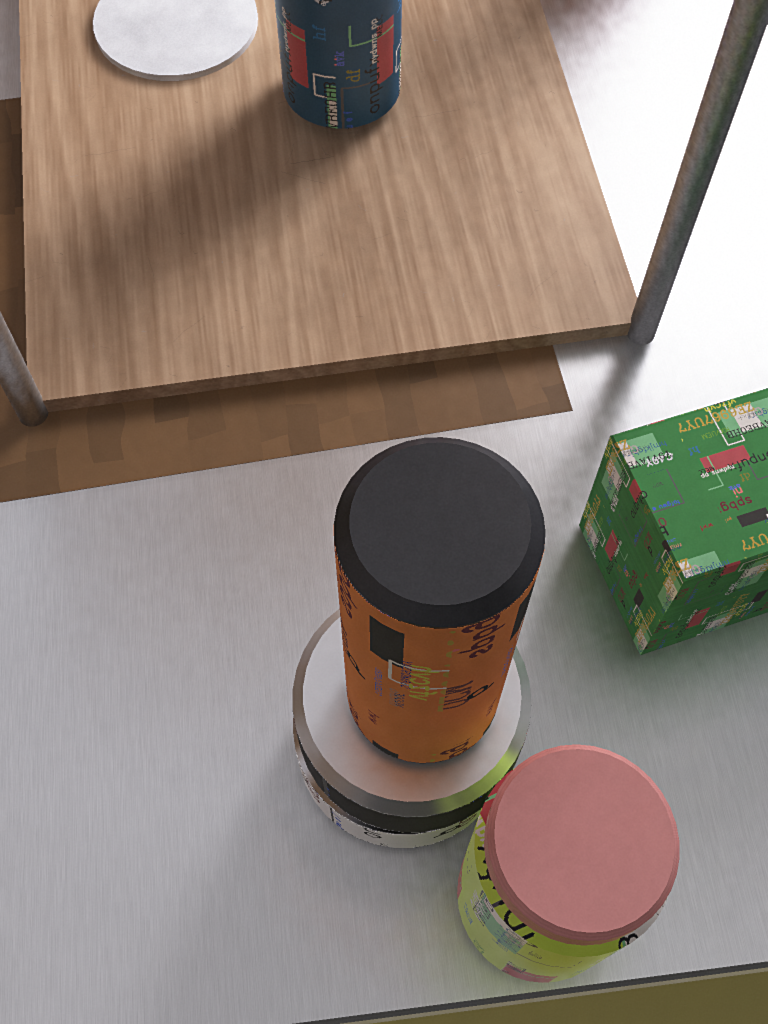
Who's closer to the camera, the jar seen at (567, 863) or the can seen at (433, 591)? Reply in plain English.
The can is in front.
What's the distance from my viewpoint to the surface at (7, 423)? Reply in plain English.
Close to 53 cm.
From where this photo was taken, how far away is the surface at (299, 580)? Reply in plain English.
It's about 49 cm away.
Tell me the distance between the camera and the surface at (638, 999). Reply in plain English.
103 cm or so.
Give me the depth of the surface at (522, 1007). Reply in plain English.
Approximately 103 cm.
